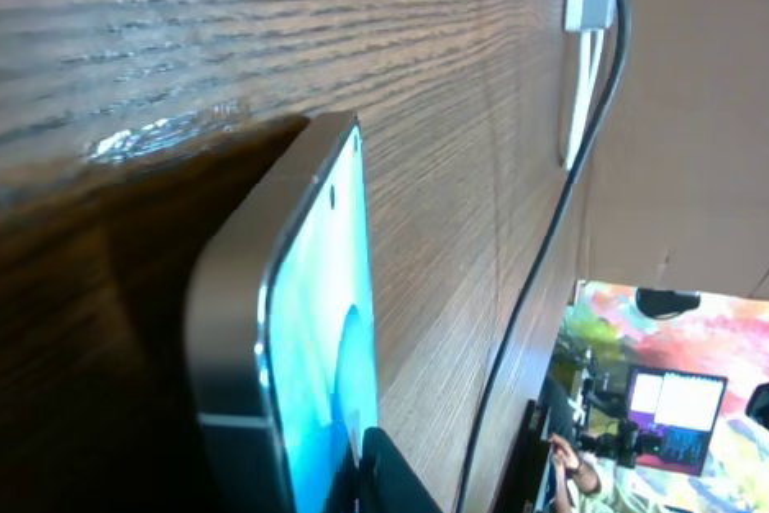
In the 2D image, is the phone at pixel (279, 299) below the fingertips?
No.

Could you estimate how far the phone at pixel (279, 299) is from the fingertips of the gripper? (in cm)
It's 6 cm.

